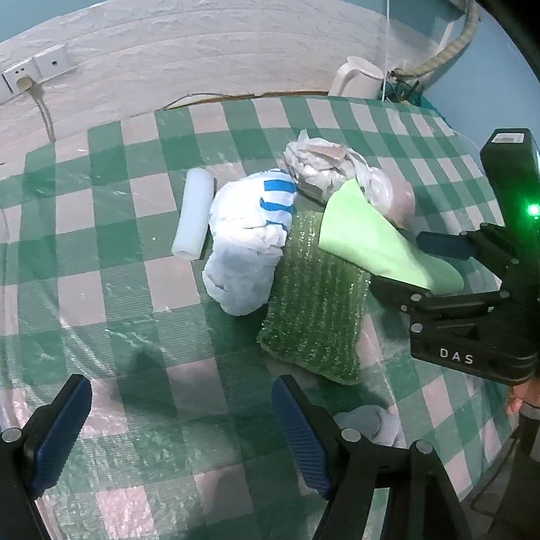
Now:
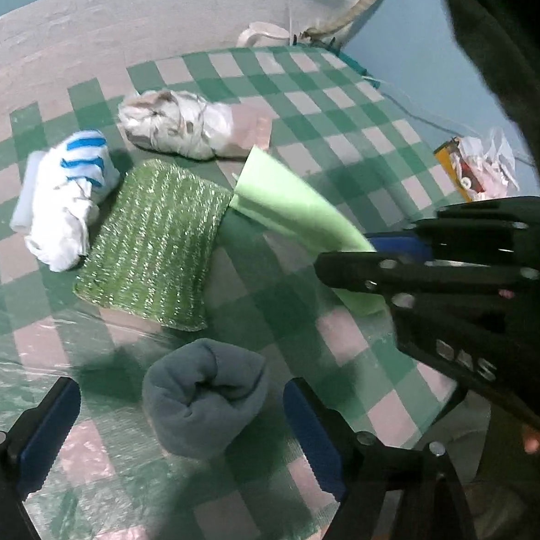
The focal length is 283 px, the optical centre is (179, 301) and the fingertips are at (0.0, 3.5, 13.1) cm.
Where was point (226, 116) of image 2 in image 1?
[388, 188]
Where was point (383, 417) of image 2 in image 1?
[452, 471]
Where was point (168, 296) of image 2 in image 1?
[340, 354]
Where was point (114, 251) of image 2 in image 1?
[294, 304]
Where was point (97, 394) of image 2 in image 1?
[250, 439]
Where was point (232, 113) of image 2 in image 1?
[391, 184]
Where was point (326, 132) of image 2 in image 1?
[441, 207]
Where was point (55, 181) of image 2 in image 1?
[249, 221]
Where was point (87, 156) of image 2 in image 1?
[283, 201]
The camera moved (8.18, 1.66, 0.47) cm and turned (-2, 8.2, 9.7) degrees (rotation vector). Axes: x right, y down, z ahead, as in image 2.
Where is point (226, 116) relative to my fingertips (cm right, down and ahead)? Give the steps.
Same point in image 1: (388, 188)
Lens distortion: too large to triangulate
Depth by eye ≈ 16.6 cm
Right of the camera ≈ 3.3 cm
Down from the camera ≈ -13.0 cm
From the fingertips = (right, down, depth) − fingertips = (3.3, -13.0, 16.6) − (0.0, 3.5, 13.1) = (3.3, -16.5, 3.5) cm
If I closed now, would that point be between the fingertips? no
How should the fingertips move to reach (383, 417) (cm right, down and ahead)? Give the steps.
Same point in image 1: (452, 471)
Lens distortion: too large to triangulate
Depth by eye ≈ 13.7 cm
Right of the camera ≈ 13.3 cm
Down from the camera ≈ 7.6 cm
From the fingertips = (right, down, depth) − fingertips = (13.3, 7.6, 13.7) − (0.0, 3.5, 13.1) = (13.3, 4.1, 0.6) cm
If I closed now, would that point be between the fingertips? no
